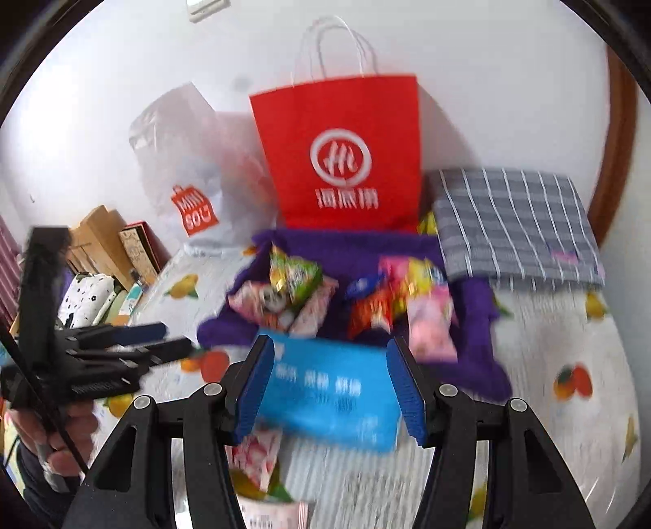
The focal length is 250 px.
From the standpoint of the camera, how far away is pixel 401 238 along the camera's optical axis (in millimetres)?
368

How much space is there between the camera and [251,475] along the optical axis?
175mm

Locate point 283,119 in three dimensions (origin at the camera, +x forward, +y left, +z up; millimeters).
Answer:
(288, 64, 214)

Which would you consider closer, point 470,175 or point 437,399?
point 437,399

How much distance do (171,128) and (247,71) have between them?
178 millimetres

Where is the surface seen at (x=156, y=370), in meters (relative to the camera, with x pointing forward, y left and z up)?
(0.286, 0.256, -0.137)

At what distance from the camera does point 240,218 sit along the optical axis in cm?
40.0

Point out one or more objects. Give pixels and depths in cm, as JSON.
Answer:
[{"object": "blue packet", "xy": [333, 391], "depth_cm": 19.4}]

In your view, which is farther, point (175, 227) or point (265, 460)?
point (175, 227)

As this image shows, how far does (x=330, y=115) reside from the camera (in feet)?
0.91

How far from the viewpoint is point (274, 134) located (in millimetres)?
307

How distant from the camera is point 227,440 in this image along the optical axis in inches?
2.39

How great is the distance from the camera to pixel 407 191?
13.22 inches

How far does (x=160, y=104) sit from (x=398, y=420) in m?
0.47

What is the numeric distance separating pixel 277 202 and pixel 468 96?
0.39m

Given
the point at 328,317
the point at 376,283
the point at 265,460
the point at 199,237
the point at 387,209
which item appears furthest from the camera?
the point at 199,237

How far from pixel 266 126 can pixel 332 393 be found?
0.34m

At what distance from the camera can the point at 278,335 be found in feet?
0.80
